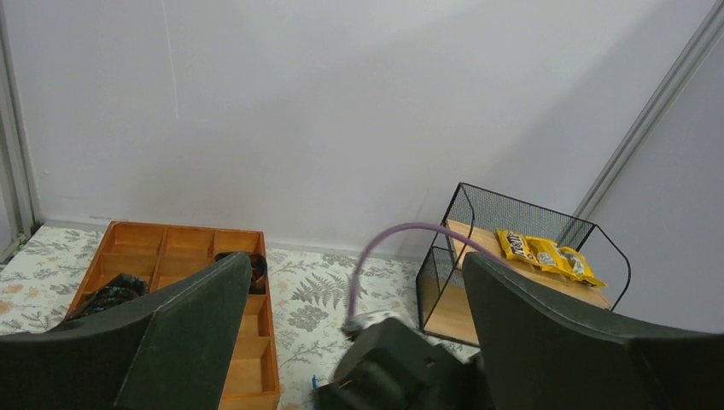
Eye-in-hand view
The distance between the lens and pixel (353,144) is 71.7 cm.
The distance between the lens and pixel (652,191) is 80.7 cm.
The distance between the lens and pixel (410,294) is 77.1 cm.
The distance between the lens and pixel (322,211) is 78.3 cm.
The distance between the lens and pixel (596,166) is 88.3 cm.
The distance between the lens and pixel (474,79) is 70.0 cm.
